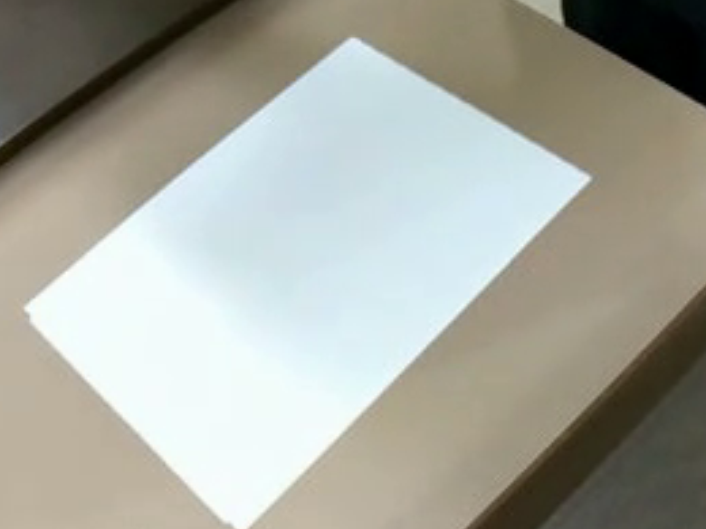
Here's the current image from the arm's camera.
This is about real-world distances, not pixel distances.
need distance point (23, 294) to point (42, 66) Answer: 214 millimeters
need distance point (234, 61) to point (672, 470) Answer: 425 millimeters
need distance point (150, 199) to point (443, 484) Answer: 281 millimeters
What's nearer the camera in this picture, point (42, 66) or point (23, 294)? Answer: point (23, 294)
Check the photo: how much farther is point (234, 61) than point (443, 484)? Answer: 211 millimeters
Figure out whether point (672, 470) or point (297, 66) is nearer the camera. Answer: point (672, 470)
